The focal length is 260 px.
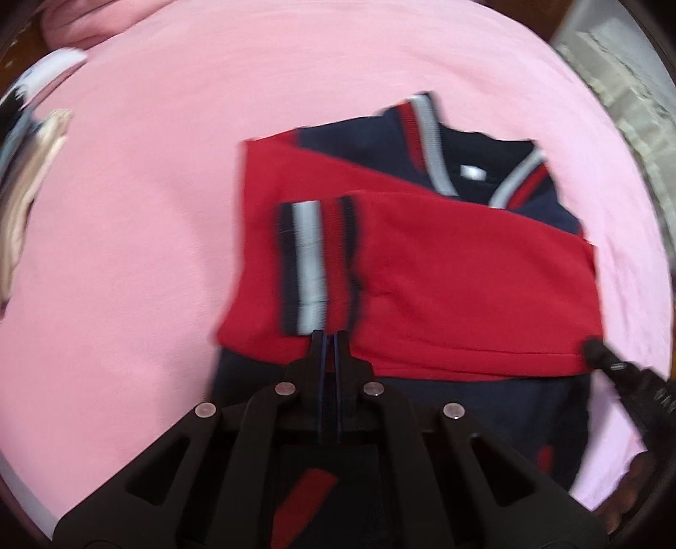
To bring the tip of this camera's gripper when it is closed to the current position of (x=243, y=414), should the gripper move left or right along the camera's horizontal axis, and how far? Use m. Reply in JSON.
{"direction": "left", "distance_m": 0.028}

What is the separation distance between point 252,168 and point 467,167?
163 millimetres

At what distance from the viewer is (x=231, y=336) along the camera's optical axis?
126 millimetres

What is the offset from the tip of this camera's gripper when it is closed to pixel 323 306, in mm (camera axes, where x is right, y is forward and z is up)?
(-6, 1, 18)

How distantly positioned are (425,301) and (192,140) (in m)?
0.214

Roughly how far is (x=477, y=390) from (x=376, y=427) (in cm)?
9.9

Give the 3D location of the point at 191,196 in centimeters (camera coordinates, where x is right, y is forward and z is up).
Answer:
(-10.1, 15.6, 5.4)

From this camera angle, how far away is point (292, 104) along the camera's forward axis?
0.195 m

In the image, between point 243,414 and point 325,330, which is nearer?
point 243,414

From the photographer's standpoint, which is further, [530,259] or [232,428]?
[530,259]

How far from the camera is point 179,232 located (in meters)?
0.147

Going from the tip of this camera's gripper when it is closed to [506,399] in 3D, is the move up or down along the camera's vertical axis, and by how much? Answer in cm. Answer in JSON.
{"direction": "down", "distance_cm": 4.6}

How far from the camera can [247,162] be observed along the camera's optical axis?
156 mm

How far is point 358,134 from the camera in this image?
0.173 meters

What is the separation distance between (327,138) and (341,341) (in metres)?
0.141

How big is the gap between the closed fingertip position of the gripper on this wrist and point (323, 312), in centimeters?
1.6

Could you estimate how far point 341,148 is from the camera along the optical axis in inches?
6.70

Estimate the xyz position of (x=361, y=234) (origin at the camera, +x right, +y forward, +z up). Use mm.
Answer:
(13, 133, 20)

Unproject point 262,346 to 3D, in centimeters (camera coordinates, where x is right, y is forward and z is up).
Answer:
(-3.8, 12.6, -3.7)

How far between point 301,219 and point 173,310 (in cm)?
9.3

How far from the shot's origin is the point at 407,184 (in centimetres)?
16.0

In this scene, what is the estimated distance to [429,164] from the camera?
178mm

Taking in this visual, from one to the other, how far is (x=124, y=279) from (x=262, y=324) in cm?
10.7

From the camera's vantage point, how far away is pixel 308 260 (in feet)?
0.441
